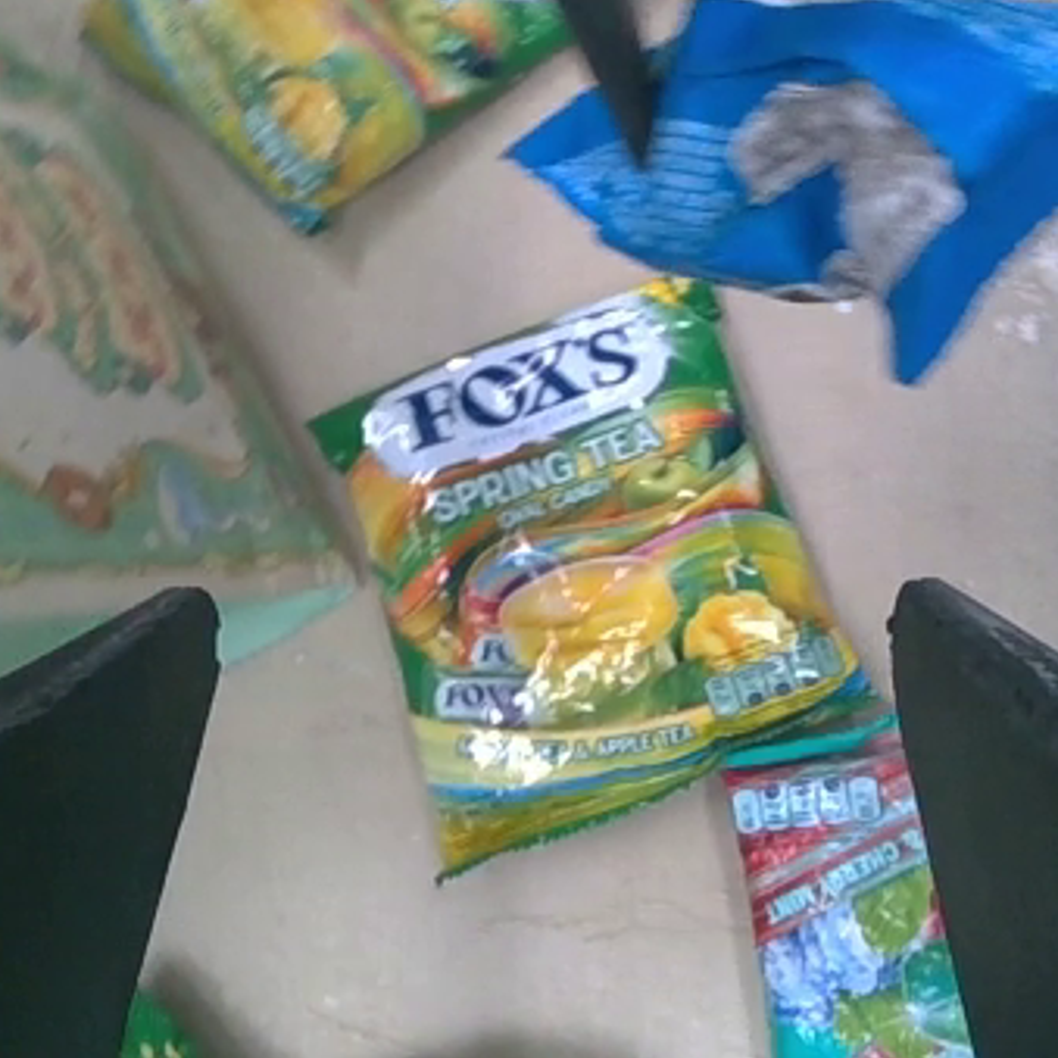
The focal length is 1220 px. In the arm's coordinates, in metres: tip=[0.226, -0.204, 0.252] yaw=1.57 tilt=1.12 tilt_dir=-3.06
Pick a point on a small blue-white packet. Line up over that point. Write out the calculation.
Small blue-white packet: pixel (862, 138)
Spot straight below the gripper: (696, 704)
Offset right in the picture: about 0.040 m
Offset up in the picture: about 0.054 m
Picture right, in the arm's axes = (cos(yaw), sin(yaw)) = (cos(1.57), sin(1.57)) = (0.001, 1.000)
Picture up, in the arm's axes = (-sin(yaw), cos(yaw)) = (-1.000, 0.001)
Move = offset right * picture right + offset up * picture up = 0.040 * (0.001, 1.000) + 0.054 * (-1.000, 0.001) = (-0.054, 0.040) m
Target = tip + move = (0.226, -0.204) + (-0.054, 0.040) = (0.172, -0.164) m
Length of the move = sqrt((-0.054)^2 + 0.040^2) = 0.067 m
Already lined up (within 0.02 m)? 0.067 >= 0.02, so no
